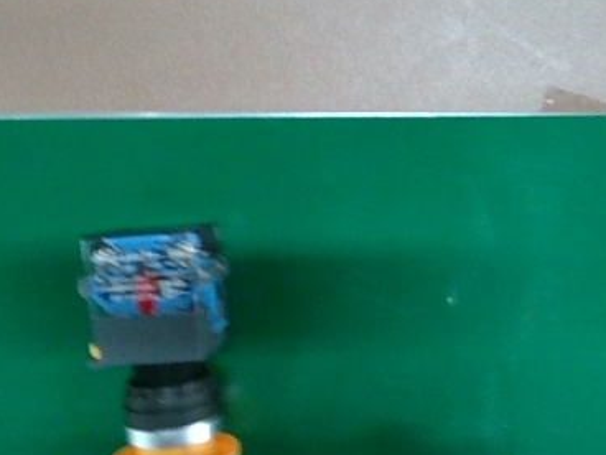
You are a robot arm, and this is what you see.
**Question:** How far away does the point at [99, 51] sit from the point where this was shot?
[1] 19.4 centimeters [2] 27.9 centimeters
**Answer:** [2]

**Question:** Checking: how far is the yellow button located at [157, 350] from my camera right now?
[1] 6.5 centimeters [2] 9.3 centimeters [3] 19.0 centimeters [4] 13.3 centimeters
**Answer:** [3]

**Question:** Tell me which of the point at [121, 215] and the point at [13, 48] sits nearer to the lens.
[1] the point at [13, 48] [2] the point at [121, 215]
**Answer:** [2]

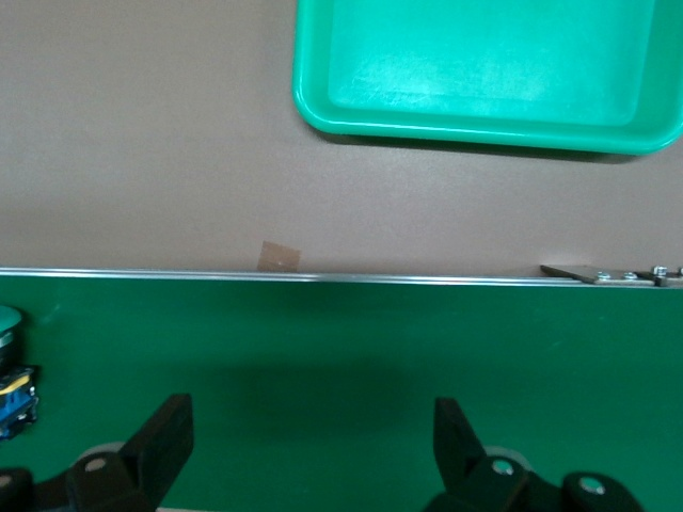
**Question:** How far away does the green tray located at [471, 131] sit from the point where this was shot?
[1] 12.0 centimeters [2] 57.3 centimeters [3] 5.5 centimeters [4] 26.2 centimeters
**Answer:** [4]

**Question:** Checking: how far is the point at [664, 34] from my camera right now?
[1] 6.1 centimeters [2] 3.0 centimeters [3] 26.4 centimeters [4] 12.7 centimeters
**Answer:** [3]

**Question:** Tell me which of the point at [186, 241] and the point at [95, 302] sits nearer to the lens.
[1] the point at [186, 241] [2] the point at [95, 302]
**Answer:** [2]

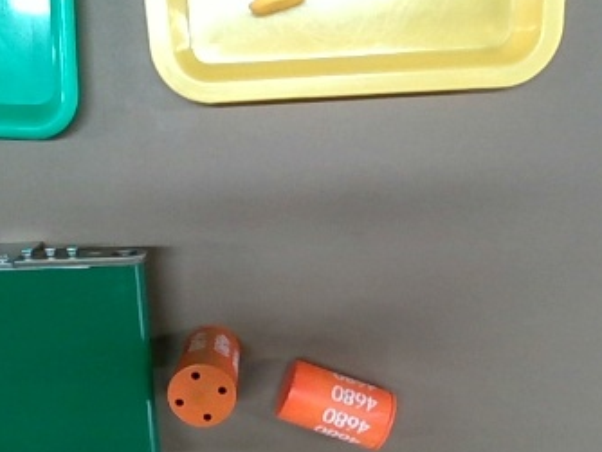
**Question:** How far away does the yellow tray located at [354, 63] sit from the point where this was shot?
[1] 31.6 centimeters [2] 47.9 centimeters
**Answer:** [2]

**Question:** Checking: how far is the point at [355, 92] from my camera right now?
[1] 32.3 centimeters [2] 47.1 centimeters
**Answer:** [2]

**Question:** Tell me which of the point at [455, 429] and the point at [130, 391] sits nearer to the lens.
[1] the point at [130, 391] [2] the point at [455, 429]
**Answer:** [1]

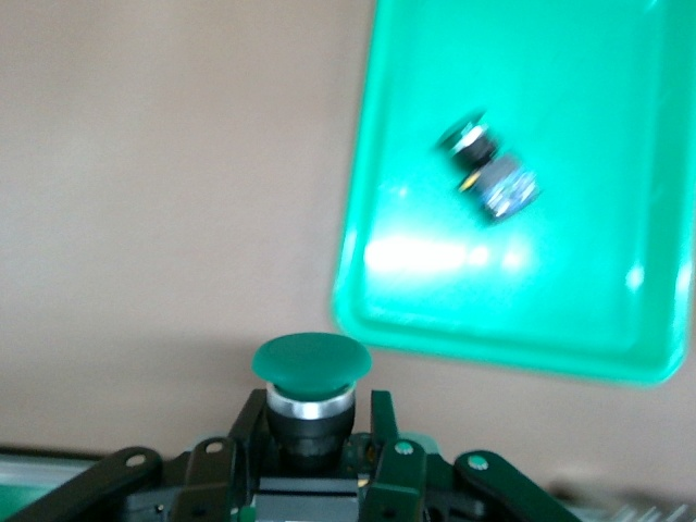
**Question:** How far away does the green-capped button located at [311, 360] sit from the point where this was shot?
[1] 3.2 centimeters [2] 26.8 centimeters [3] 6.5 centimeters [4] 13.1 centimeters
**Answer:** [4]

**Question:** Checking: how far is the point at [521, 153] from my camera right now?
[1] 33.1 centimeters [2] 19.7 centimeters
**Answer:** [1]

